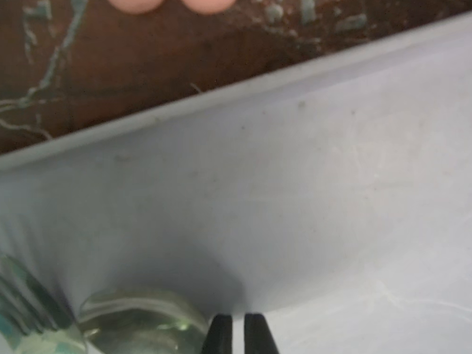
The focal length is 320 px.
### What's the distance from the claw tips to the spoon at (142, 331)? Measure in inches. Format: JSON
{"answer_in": 1.1}

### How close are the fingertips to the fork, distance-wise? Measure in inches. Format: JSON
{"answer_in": 2.6}

